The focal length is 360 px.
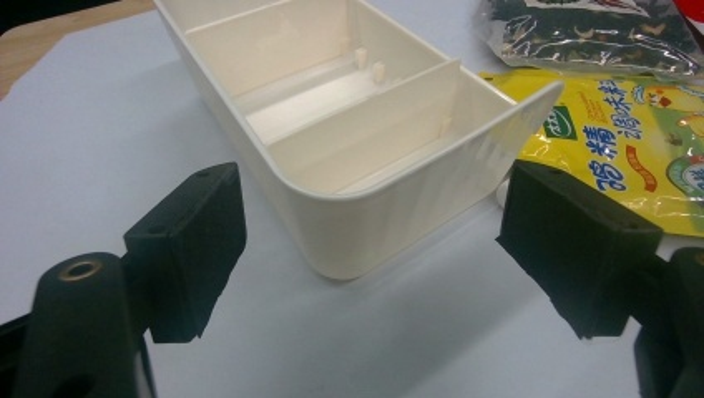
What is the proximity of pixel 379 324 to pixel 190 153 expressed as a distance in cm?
17.5

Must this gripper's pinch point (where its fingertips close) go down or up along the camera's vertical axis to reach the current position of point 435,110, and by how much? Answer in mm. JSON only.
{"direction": "up", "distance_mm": 51}

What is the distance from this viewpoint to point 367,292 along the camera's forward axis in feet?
0.616

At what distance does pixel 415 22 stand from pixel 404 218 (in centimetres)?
27.3

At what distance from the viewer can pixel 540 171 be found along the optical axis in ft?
0.314

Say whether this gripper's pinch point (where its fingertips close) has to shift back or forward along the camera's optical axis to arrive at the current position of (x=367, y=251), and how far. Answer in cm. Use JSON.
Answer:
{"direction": "forward", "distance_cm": 5.4}

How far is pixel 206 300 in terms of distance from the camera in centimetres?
8.0

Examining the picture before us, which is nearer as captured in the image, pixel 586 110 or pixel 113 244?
pixel 113 244

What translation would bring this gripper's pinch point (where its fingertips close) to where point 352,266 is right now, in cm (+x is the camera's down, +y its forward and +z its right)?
(3.6, 6.2, -0.4)

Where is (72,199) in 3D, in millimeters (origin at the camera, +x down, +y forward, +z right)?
(0, 229, -179)

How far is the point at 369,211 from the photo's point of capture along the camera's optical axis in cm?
12.5

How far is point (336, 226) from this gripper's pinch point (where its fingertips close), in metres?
0.029

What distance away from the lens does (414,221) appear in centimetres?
16.6

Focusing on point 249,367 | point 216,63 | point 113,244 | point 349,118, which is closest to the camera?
point 249,367

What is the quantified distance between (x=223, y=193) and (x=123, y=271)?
0.030 meters

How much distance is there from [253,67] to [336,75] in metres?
0.066

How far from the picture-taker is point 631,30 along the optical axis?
285mm

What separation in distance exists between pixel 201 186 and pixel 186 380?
12.1 centimetres

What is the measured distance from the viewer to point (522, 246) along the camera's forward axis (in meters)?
0.098

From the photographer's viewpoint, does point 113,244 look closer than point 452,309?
No

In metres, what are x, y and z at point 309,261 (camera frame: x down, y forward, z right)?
(0.032, 0.184, -0.021)

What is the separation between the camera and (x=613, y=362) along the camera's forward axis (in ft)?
0.544

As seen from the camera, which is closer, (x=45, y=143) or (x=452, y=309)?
(x=452, y=309)

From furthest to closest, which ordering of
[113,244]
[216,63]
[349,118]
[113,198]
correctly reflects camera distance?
[216,63] > [113,198] > [113,244] > [349,118]

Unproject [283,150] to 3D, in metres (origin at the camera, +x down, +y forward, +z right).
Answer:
(-0.024, 0.175, -0.033)

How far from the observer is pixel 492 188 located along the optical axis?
20.8 cm

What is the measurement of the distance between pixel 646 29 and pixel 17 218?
472mm
